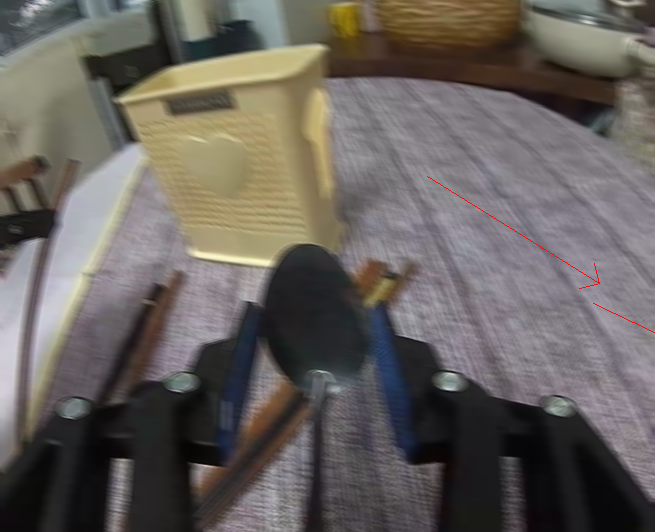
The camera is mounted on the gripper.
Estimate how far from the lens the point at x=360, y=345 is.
approx. 12.1cm
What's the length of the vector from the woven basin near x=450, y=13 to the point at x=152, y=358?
approx. 75.5cm
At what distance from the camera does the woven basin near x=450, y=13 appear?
approx. 58.5cm
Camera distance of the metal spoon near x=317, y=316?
approx. 12.3cm
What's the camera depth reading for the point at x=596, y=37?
approx. 43.8cm
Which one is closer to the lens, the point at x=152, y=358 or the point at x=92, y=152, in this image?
the point at x=152, y=358
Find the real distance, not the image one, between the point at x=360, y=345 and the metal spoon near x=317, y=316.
approx. 1.7cm
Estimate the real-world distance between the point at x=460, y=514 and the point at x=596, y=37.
approx. 74.2cm
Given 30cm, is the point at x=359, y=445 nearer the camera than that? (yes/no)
yes
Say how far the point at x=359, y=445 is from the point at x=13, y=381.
approx. 29.1cm
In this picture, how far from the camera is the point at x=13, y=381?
approx. 22.8cm
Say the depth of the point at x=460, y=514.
approx. 4.8cm
